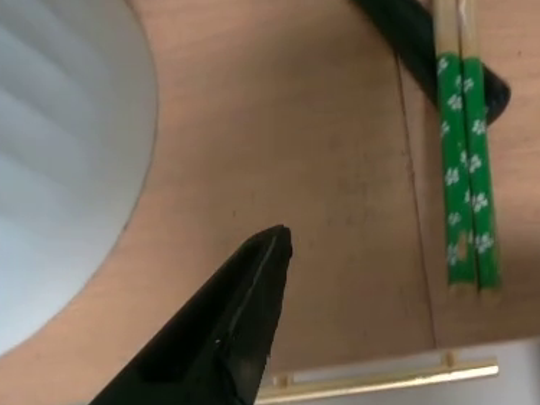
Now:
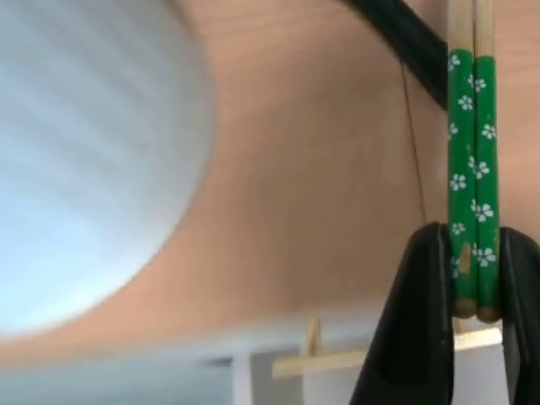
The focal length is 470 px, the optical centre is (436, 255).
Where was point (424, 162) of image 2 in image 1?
[427, 183]
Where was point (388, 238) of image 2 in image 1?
[381, 279]
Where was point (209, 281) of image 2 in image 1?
[153, 327]
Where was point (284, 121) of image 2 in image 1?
[253, 124]
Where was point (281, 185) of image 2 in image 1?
[248, 205]
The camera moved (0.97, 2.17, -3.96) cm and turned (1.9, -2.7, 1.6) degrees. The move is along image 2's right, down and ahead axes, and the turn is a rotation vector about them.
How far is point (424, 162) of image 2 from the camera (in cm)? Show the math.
Match in image 1: (427, 183)
Lens distortion: small
With the camera's turn undone = (427, 183) rotated by (-1.9, 2.7, -1.6) degrees = (447, 199)
Disparity in y = 199 - 162 = 37 px
Pixels from centre = 199 - 255 = -56 px
Depth = (focal length * move down - pixels from centre * move ahead) / disparity = (470 * 2.17 - (-56) * (-3.96)) / 37 = (1019.9 - 221.76) / 37 = 798.14 / 37 = 21.6 cm
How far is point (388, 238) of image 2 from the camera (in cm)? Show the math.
Match in image 1: (381, 279)
Lens distortion: small
With the camera's turn undone = (381, 279) rotated by (-1.9, 2.7, -1.6) degrees = (404, 296)
Disparity in y = 296 - 238 = 58 px
Pixels from centre = 296 - 255 = 41 px
Depth = (focal length * move down - pixels from centre * move ahead) / disparity = (470 * 2.17 - 41 * (-3.96)) / 58 = (1019.9 - (-162.36)) / 58 = 1182.26 / 58 = 20.4 cm
